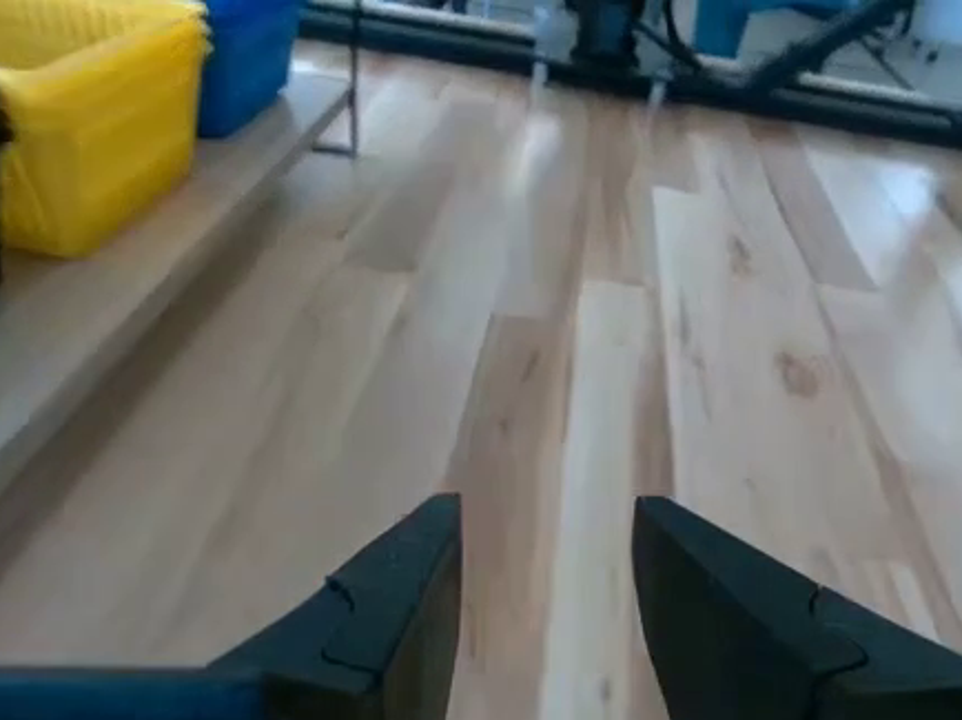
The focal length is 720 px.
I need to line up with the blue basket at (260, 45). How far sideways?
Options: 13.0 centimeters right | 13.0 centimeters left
13.0 centimeters left
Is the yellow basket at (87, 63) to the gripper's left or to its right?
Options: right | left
left
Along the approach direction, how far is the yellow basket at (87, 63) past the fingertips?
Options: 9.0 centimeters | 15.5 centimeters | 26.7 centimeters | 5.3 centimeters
15.5 centimeters
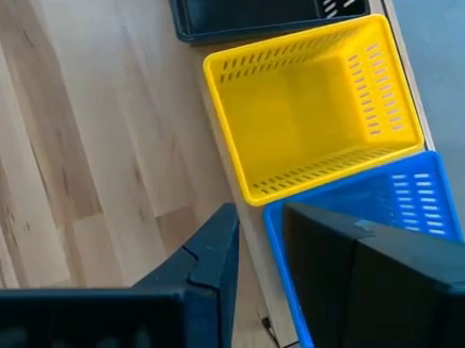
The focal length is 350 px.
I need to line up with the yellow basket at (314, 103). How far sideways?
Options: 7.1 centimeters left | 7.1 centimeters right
7.1 centimeters right
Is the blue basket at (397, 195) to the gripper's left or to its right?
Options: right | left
right
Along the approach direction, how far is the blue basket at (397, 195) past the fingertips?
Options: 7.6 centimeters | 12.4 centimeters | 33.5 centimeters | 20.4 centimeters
20.4 centimeters
